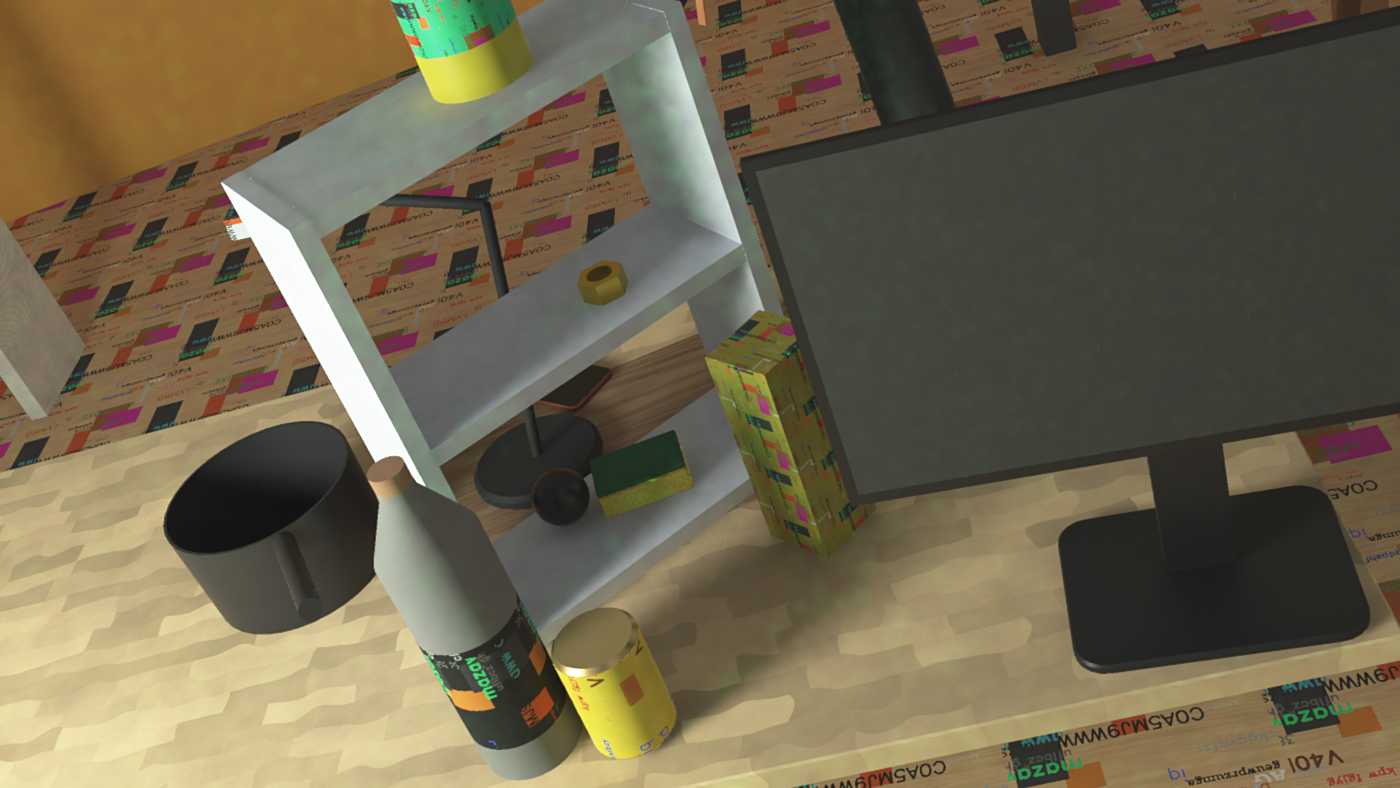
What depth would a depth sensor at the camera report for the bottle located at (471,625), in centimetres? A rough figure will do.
118
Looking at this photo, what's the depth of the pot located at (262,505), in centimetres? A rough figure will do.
167
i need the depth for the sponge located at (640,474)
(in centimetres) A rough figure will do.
148
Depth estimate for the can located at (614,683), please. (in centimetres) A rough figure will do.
121
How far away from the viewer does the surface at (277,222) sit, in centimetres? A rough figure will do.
114
